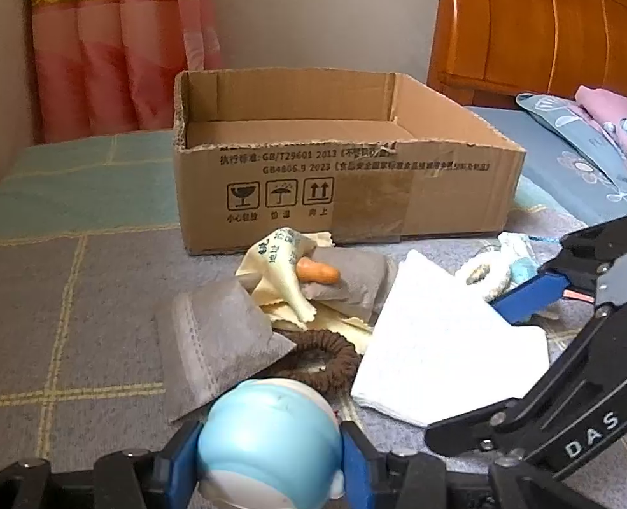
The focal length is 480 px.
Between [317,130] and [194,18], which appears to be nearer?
[317,130]

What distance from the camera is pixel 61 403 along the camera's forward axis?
20.1cm

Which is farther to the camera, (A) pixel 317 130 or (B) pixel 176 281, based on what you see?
(A) pixel 317 130

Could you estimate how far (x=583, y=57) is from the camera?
1.215 m

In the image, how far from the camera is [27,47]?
60.2 centimetres

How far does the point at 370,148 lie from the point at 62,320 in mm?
217

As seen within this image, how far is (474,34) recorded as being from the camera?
1.087 meters

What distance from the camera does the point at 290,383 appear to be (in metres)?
0.134

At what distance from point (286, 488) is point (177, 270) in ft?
0.681

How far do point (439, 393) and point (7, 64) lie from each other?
0.640 metres

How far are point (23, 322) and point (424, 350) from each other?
0.754 ft

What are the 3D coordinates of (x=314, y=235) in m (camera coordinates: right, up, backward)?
(0.000, 0.013, -0.321)

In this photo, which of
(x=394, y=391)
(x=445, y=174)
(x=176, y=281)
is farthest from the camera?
(x=445, y=174)

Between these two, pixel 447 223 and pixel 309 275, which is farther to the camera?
pixel 447 223

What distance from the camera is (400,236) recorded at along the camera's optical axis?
348 millimetres

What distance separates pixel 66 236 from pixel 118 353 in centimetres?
13.7

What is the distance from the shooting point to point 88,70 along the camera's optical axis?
0.653 metres

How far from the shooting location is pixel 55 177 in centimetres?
40.1

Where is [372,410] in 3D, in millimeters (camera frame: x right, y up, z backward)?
(29, -75, -220)

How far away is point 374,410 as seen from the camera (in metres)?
0.221

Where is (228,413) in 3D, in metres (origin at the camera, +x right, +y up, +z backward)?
(-0.023, -0.043, -0.123)

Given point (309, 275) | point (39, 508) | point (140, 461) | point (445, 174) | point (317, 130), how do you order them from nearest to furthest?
point (39, 508)
point (140, 461)
point (309, 275)
point (445, 174)
point (317, 130)

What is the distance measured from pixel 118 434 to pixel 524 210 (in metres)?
0.395
